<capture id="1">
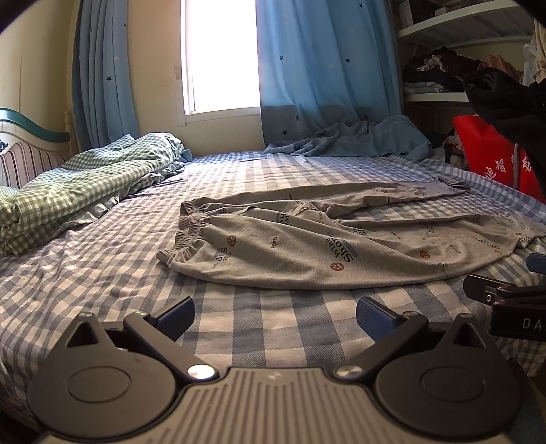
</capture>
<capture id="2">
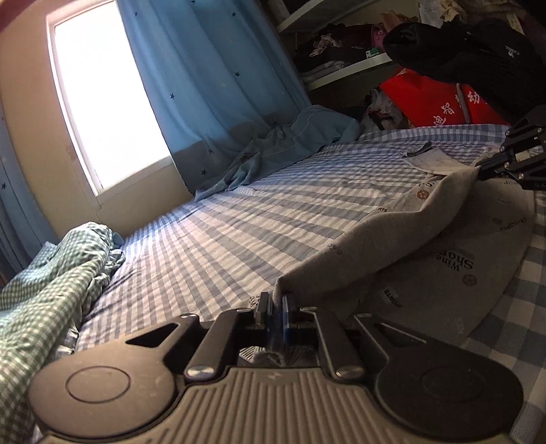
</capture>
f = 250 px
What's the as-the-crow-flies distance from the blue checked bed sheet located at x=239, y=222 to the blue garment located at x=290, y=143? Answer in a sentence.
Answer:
A straight line from the blue checked bed sheet located at x=239, y=222 to the blue garment located at x=290, y=143 would be 82.2 cm long.
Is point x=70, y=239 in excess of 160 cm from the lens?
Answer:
No.
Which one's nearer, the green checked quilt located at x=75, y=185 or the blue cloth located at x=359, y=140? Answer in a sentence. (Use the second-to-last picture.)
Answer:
Of the blue cloth located at x=359, y=140 and the green checked quilt located at x=75, y=185, the one nearer the lens is the green checked quilt.
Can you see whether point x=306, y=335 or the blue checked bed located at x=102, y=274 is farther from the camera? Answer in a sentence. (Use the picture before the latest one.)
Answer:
Looking at point x=306, y=335 and the blue checked bed located at x=102, y=274, the one further back is the blue checked bed located at x=102, y=274.
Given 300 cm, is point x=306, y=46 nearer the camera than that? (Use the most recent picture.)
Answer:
Yes.
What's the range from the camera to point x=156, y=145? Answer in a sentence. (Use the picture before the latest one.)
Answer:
The distance between the lens and point x=156, y=145 is 94.2 cm.
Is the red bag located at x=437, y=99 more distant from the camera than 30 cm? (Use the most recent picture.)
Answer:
Yes.
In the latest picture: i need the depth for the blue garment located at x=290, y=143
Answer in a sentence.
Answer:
By my estimate, the blue garment located at x=290, y=143 is 131.1 cm from the camera.
